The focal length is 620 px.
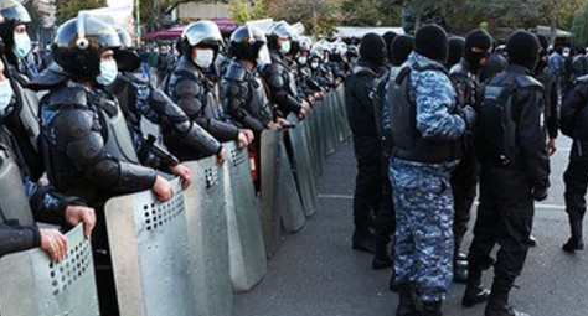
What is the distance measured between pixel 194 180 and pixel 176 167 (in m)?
0.13

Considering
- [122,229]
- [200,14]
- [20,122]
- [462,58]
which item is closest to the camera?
[122,229]

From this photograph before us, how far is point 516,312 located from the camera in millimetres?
4055

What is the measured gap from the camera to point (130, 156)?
3088mm

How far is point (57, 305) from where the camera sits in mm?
2012

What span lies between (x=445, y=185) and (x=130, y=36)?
2475 millimetres

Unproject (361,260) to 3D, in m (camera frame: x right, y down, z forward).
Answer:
(0.57, 0.86, 5.21)

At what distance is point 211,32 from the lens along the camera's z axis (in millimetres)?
4759

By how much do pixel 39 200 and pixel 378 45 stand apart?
385cm

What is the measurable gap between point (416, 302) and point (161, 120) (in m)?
2.05

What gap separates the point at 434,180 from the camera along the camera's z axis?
3624 mm

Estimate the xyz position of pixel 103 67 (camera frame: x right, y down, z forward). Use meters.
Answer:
(-0.97, -0.46, 3.10)

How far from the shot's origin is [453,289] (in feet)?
15.3

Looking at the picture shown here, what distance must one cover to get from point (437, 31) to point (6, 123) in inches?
95.4

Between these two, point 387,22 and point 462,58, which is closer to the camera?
point 462,58

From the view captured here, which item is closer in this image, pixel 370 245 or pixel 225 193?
pixel 225 193

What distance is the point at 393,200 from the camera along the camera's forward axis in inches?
170

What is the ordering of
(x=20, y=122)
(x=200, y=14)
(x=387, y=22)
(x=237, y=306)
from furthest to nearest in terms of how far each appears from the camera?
(x=200, y=14) → (x=387, y=22) → (x=237, y=306) → (x=20, y=122)

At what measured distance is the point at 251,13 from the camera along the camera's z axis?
145 feet

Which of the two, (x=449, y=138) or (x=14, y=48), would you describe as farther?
(x=14, y=48)

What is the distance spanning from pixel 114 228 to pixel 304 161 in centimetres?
369

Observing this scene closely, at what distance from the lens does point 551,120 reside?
5.24 metres

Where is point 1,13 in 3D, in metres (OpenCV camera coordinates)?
(-2.06, -1.02, 4.29)
